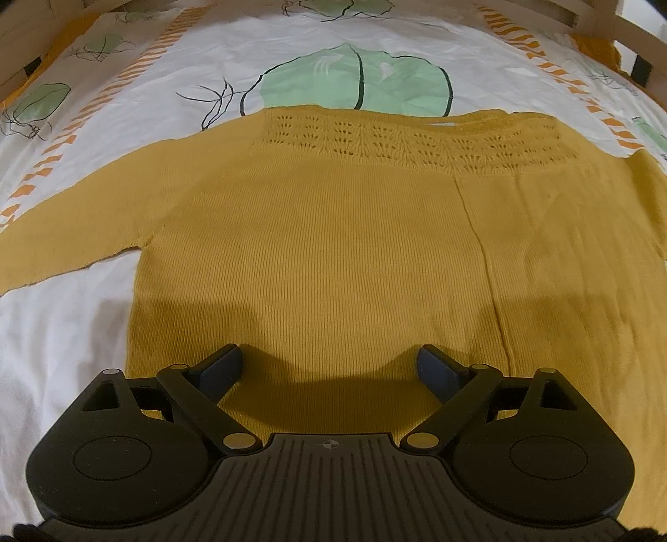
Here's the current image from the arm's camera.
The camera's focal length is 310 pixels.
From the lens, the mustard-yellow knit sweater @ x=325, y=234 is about 16.9 centimeters away.
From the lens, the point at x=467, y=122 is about 22.6 centimeters away.
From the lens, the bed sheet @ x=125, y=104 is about 31.5 centimeters away.
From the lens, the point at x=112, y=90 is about 36.5 centimeters away.
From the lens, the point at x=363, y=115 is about 23.8 centimeters away.
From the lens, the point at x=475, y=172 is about 19.1 centimeters away.
